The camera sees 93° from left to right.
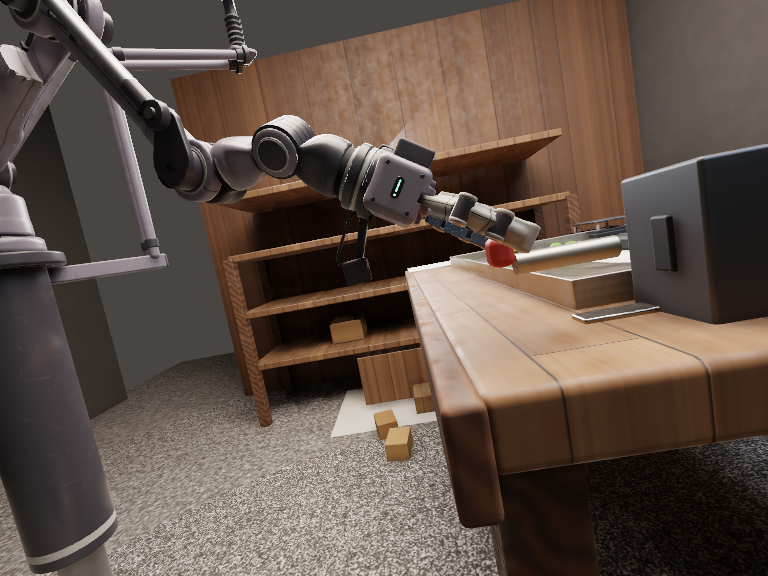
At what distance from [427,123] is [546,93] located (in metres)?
0.735

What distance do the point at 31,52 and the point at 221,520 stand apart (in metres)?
1.356

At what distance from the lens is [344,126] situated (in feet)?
7.493

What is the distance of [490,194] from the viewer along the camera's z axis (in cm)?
229.4

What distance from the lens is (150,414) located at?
249.9 centimetres

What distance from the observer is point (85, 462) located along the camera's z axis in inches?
23.30

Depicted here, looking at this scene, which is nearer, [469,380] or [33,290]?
[469,380]

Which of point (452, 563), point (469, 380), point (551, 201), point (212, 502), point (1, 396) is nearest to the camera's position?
point (469, 380)

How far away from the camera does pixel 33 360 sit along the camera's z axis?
0.548 m

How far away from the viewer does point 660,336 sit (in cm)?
28.4

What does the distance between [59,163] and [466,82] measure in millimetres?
3013

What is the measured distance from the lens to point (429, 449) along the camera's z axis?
144.7cm

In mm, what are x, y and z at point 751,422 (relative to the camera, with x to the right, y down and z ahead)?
(233, 85, 232)

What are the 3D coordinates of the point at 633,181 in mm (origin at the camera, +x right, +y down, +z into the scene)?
(239, -102, 350)

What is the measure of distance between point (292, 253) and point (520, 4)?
199.7 cm

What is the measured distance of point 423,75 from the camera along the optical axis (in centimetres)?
223.2

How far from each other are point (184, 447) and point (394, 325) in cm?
129.7

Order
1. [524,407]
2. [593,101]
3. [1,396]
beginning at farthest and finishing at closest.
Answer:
[593,101]
[1,396]
[524,407]

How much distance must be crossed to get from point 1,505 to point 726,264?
2.602 meters

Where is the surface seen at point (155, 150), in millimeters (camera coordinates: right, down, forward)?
(-219, -132, 351)

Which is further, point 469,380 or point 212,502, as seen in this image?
point 212,502

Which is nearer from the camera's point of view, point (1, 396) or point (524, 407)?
point (524, 407)

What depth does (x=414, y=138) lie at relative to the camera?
2.275 meters
